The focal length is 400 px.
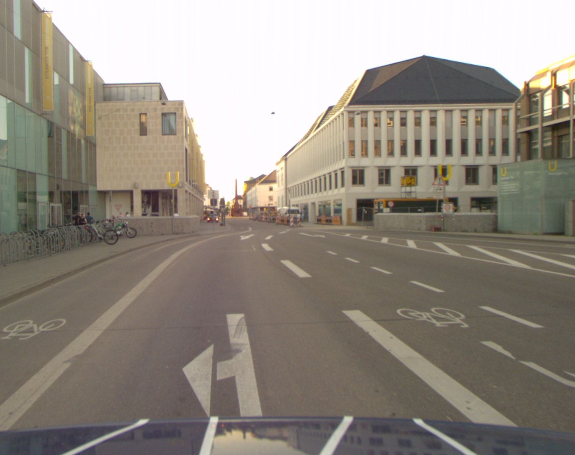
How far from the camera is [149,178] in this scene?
138 feet

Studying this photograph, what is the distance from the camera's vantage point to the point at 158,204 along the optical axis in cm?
4549

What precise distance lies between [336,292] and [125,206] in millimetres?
42363

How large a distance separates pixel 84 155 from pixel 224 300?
40928 mm

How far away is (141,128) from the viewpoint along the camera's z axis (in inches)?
1641

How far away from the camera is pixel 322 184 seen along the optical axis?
5614 cm

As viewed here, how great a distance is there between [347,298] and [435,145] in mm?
47880

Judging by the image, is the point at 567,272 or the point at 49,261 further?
the point at 49,261

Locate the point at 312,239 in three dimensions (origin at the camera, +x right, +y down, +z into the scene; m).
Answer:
(0.97, 0.59, 20.00)

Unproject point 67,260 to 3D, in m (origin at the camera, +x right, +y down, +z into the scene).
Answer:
(-7.64, 1.13, 12.51)

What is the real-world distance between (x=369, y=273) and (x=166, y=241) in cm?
1315

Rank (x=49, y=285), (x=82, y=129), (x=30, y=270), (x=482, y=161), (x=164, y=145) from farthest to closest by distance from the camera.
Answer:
1. (x=482, y=161)
2. (x=164, y=145)
3. (x=82, y=129)
4. (x=30, y=270)
5. (x=49, y=285)

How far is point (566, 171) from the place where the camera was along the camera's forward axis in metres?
24.1

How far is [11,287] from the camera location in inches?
304

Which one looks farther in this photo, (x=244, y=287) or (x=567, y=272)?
(x=567, y=272)

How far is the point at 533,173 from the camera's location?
81.0 feet

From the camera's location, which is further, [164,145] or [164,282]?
[164,145]

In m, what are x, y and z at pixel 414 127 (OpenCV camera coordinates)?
(13.40, -11.13, 47.19)

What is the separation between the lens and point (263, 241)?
756 inches

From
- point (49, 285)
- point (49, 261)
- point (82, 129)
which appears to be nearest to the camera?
point (49, 285)

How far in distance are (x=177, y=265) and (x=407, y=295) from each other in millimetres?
6796

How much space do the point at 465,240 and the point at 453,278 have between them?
41.2ft

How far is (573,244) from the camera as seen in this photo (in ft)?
61.3
